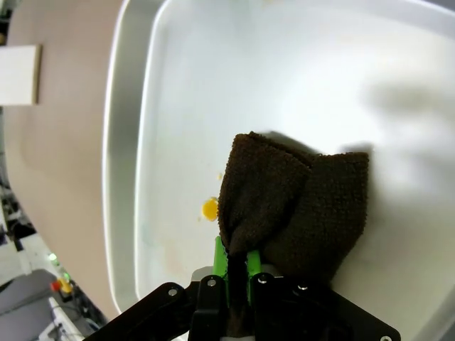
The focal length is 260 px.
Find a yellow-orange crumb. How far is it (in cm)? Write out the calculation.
Pixel: (210, 207)
Edges: (210, 198), (210, 221)
Span in pixels = 221 - 198 = 23 px
True span ≈ 1.7 cm
Distance from the camera = focal length × true span / span in pixels = 260 × 1.7 / 23 = 19.2 cm
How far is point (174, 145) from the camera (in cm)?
18.6
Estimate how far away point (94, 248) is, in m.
0.310
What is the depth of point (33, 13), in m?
0.361
